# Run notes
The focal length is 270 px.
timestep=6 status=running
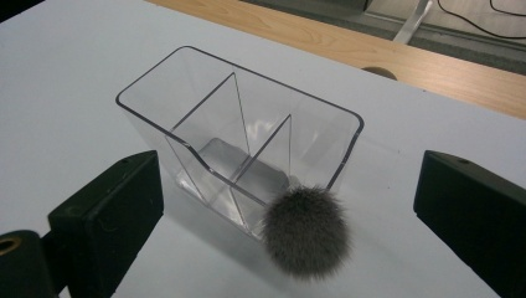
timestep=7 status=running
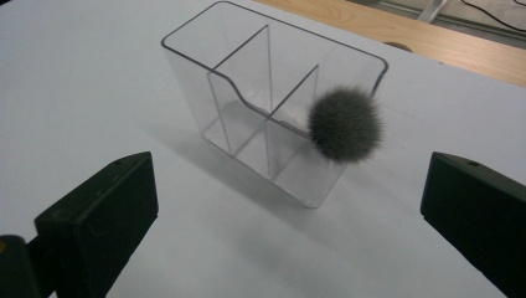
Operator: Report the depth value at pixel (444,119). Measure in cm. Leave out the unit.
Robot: 24.7
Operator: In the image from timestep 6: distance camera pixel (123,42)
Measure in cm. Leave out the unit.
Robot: 36.9
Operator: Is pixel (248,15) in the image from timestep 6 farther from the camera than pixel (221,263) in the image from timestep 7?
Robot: yes
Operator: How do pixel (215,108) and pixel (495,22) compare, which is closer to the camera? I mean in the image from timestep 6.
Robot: pixel (215,108)
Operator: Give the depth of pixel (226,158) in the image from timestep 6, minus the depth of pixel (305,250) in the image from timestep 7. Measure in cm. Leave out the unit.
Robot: 5.4
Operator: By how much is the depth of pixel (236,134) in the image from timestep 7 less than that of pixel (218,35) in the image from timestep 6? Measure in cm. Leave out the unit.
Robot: 17.0
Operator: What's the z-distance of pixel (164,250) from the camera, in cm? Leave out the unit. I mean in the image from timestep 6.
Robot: 20.4
